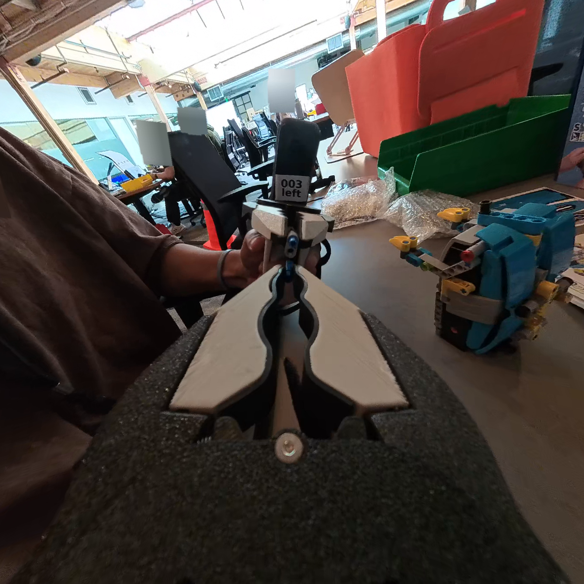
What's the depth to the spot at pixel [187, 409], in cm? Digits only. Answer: 6
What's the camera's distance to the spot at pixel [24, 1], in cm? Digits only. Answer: 328
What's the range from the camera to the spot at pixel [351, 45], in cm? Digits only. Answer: 495
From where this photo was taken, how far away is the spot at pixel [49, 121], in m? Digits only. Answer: 3.98
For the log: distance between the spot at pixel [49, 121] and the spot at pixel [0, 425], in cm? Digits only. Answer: 603
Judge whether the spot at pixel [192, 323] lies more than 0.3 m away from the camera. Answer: yep
